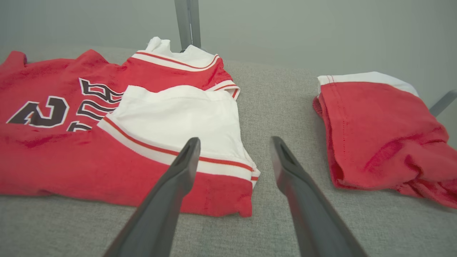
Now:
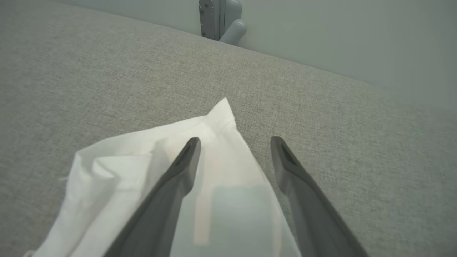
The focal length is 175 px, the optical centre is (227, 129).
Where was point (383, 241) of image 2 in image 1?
[257, 92]
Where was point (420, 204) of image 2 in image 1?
[276, 84]
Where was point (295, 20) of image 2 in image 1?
[234, 52]
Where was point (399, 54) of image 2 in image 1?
[299, 60]
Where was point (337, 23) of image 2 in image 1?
[257, 49]
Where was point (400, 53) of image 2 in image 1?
[299, 59]
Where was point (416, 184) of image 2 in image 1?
[276, 80]
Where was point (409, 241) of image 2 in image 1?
[269, 91]
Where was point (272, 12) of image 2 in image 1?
[221, 50]
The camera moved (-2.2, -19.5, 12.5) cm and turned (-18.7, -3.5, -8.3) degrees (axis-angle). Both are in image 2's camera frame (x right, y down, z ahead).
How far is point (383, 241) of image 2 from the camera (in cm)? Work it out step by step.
Same point in image 1: (257, 92)
Lens distortion: too large to triangulate
Estimated depth ≈ 10.1 cm
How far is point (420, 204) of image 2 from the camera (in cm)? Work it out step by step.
Same point in image 1: (276, 84)
Lens distortion: too large to triangulate
Estimated depth ≈ 11.3 cm
